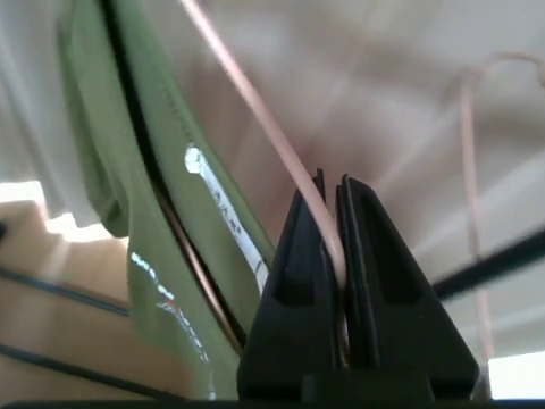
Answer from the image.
Camera-to-spot at (368, 169) range?
Options: 1197 millimeters | 565 millimeters | 267 millimeters
565 millimeters
Are the camera and the spot at (68, 350) separated by more than 2000 millimeters?
Options: No | Yes
No
Distance of the spot at (91, 335) from camera < 2000 millimeters?
Options: No | Yes
Yes
camera to the spot at (48, 327) distance pls
Options: 428 millimeters | 886 millimeters
886 millimeters
what depth is the spot at (131, 385) at
Options: 1487 millimeters | 883 millimeters
883 millimeters
